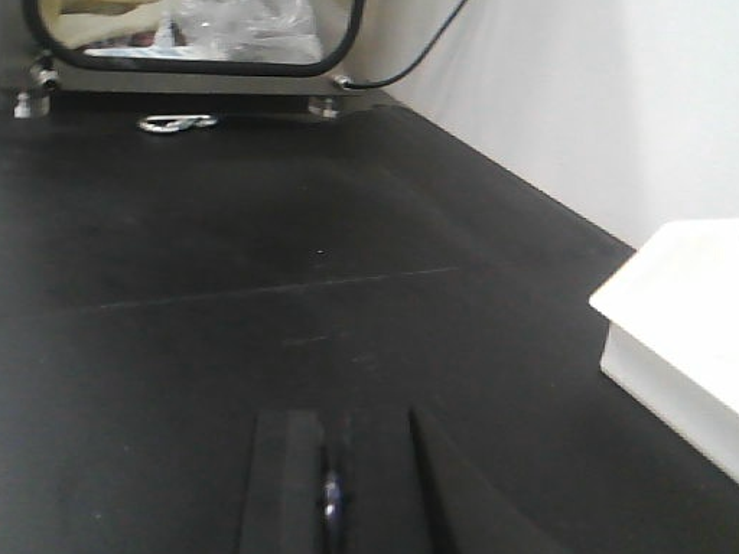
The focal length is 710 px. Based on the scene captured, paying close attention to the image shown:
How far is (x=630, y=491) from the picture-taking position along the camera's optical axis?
17.15 inches

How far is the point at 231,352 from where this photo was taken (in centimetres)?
47.5

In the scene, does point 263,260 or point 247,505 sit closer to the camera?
point 247,505

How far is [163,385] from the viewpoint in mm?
432

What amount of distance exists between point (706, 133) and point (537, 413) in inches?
14.38

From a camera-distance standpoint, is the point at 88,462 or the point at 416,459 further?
the point at 88,462

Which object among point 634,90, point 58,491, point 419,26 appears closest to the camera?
point 58,491

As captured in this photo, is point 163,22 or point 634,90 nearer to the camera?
point 634,90

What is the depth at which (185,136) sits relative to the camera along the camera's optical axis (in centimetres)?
82.3

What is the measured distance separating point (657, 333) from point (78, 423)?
36.5 cm

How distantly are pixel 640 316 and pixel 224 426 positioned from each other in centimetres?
28.5

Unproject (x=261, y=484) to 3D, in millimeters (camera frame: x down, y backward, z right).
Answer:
(28, -94, -14)

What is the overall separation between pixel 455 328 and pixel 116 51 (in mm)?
516

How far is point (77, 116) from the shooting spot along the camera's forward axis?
31.79 inches

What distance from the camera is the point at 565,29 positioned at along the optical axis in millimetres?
821

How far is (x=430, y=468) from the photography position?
9.9 centimetres

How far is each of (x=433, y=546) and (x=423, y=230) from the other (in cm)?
62.4

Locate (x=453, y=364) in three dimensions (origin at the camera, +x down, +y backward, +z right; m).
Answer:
(0.063, -0.516, 0.061)

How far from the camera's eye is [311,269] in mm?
601

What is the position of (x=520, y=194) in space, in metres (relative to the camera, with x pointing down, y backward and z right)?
(-0.098, -0.856, 0.179)

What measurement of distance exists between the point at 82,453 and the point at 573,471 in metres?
0.285

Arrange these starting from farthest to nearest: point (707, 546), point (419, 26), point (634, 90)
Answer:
point (419, 26), point (634, 90), point (707, 546)

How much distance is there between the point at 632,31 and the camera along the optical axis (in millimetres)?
746
